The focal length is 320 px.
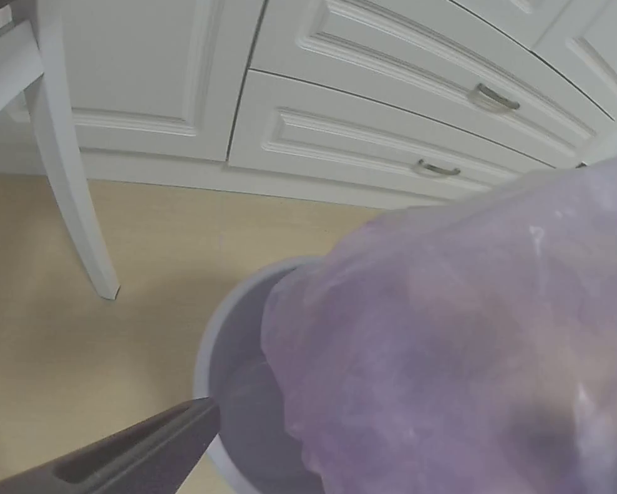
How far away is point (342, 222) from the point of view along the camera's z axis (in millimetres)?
672

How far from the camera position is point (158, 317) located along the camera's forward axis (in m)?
0.457

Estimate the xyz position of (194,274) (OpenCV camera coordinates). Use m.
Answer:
(-0.183, 0.043, 0.511)

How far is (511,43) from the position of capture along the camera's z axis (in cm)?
37.7

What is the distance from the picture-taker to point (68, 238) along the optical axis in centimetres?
47.3

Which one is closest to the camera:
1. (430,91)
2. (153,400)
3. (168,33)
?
(168,33)

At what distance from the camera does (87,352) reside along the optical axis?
396 millimetres

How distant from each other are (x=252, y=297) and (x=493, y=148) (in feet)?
1.865

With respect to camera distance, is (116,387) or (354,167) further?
(354,167)

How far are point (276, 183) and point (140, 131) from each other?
25.6cm

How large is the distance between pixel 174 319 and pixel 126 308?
73mm

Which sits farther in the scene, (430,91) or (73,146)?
(430,91)

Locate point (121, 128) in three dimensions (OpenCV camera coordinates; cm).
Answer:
(-28.7, -17.6, 45.1)

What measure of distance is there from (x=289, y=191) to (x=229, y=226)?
139mm

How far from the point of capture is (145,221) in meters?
0.533

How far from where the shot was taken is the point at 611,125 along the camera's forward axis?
0.519m

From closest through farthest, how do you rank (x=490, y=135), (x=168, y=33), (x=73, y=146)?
1. (x=73, y=146)
2. (x=168, y=33)
3. (x=490, y=135)

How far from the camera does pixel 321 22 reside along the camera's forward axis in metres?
0.357

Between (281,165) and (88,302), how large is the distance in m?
0.377

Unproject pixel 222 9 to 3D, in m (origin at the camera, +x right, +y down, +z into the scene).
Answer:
(-0.111, -0.279, 0.332)

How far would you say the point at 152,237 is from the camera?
52.2cm

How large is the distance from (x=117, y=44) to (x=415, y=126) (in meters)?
0.464

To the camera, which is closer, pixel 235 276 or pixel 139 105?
pixel 139 105
